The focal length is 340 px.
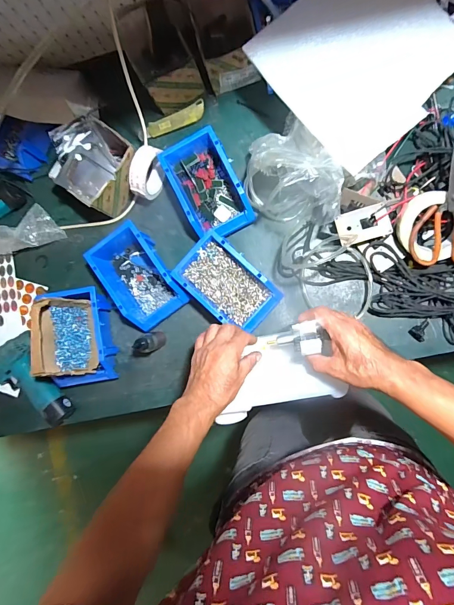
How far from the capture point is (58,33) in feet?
2.114

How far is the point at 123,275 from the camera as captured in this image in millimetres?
713

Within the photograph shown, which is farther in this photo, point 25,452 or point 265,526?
point 25,452

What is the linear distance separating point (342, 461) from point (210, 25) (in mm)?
792

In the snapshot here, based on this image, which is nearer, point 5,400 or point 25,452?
point 5,400

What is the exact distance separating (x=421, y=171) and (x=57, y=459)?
1.678m

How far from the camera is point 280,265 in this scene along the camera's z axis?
674mm

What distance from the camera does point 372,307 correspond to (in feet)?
2.053

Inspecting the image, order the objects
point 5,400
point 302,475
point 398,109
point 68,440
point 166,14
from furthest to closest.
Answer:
point 68,440, point 5,400, point 166,14, point 398,109, point 302,475

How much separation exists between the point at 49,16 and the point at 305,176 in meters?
0.552

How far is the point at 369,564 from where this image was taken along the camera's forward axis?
0.761ft

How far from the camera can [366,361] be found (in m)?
0.434

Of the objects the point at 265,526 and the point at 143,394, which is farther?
the point at 143,394

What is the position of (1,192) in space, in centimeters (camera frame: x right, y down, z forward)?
(-46.1, -22.5, 71.3)

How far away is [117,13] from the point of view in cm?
63.2

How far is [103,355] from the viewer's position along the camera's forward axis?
654 millimetres

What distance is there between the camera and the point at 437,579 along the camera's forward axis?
204 millimetres

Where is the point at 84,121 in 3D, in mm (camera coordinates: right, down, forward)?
(-261, -333, 630)

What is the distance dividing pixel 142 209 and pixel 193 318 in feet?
0.822

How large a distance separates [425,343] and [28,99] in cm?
88.4

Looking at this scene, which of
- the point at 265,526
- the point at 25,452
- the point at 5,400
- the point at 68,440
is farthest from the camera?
the point at 25,452

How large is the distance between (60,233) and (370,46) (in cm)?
67.9

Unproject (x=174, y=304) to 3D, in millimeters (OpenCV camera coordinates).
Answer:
(-103, 3, 682)
